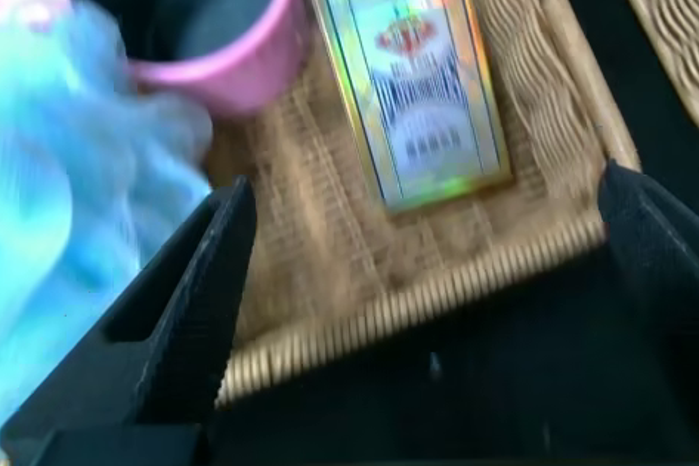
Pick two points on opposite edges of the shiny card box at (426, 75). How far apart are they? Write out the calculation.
True size ≈ 5.9 cm
Opposite edges: (343, 97), (485, 60)
Size in the image = √((485 - 343)² + (97 - 60)²) = 147 px
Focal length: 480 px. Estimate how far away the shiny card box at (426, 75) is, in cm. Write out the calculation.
Depth = focal length · true size / size in the image = 480 · 5.9 / 147 = 19.3 cm
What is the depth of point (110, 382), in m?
0.066
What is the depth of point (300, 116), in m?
0.224
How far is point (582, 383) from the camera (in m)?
0.207
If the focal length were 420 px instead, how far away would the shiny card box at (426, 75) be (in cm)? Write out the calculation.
Depth = focal length · true size / size in the image = 420 · 5.9 / 147 = 16.9 cm
